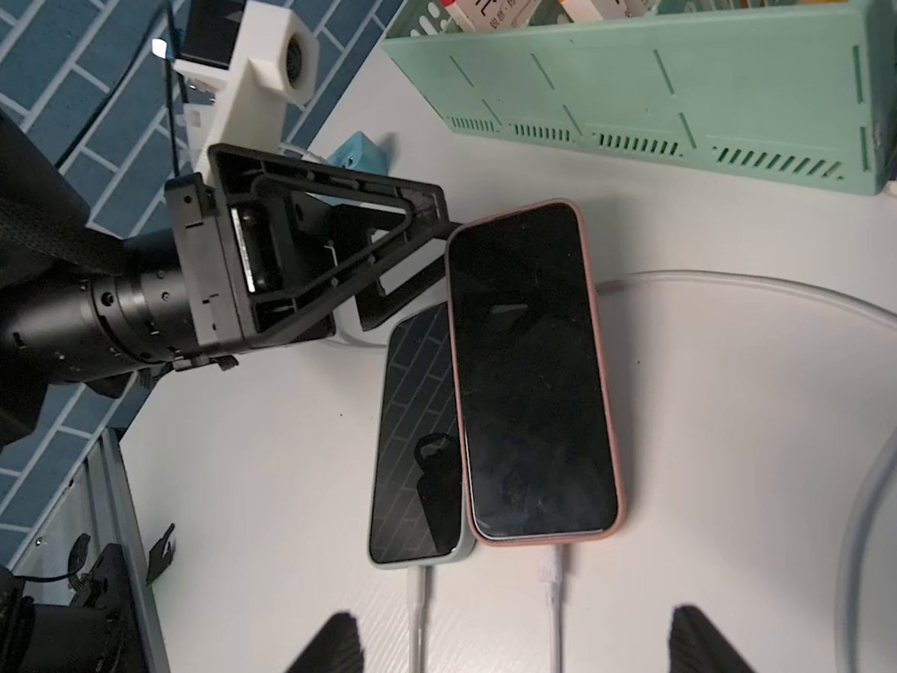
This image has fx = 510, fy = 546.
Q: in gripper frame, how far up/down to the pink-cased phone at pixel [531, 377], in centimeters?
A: In the tool frame, the vertical correction needed to align with the pink-cased phone at pixel [531, 377] is 3.6 centimeters down.
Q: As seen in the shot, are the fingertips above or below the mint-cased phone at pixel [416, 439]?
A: In the shot, the fingertips are below the mint-cased phone at pixel [416, 439].
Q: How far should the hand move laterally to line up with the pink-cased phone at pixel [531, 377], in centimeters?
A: Looks like 1.4 centimeters to the right.
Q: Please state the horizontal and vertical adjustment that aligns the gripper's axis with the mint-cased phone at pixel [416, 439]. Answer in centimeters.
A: Go 4.9 centimeters to the left and 10.0 centimeters down.
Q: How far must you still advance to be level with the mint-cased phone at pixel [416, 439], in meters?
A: 0.180 meters forward.
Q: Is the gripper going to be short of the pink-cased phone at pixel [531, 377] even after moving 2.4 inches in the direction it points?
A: Yes
